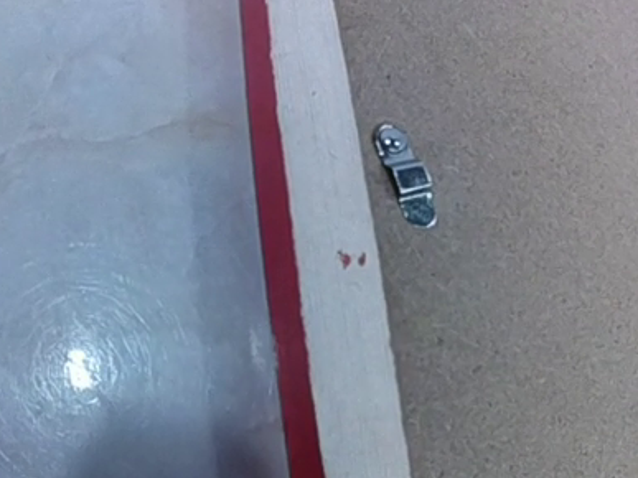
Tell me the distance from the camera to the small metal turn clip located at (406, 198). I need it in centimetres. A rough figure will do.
12 centimeters
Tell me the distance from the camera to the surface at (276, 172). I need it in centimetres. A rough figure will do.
11 centimeters
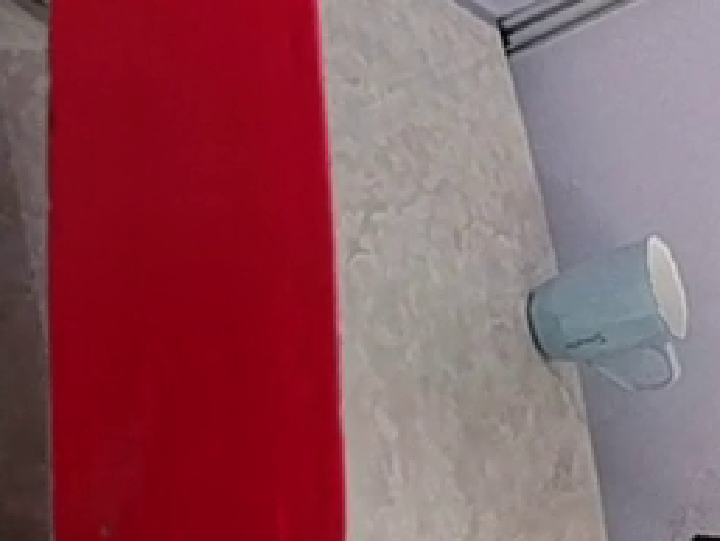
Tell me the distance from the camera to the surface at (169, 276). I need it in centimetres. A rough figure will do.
7 centimeters
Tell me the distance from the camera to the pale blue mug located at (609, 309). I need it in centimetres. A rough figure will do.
74 centimeters
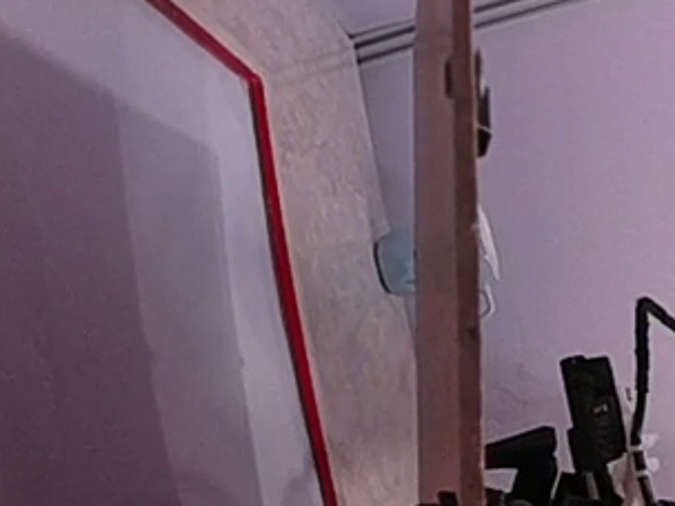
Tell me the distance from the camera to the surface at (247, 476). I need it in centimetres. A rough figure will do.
41 centimeters
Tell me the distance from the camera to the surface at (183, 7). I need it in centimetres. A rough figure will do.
44 centimeters
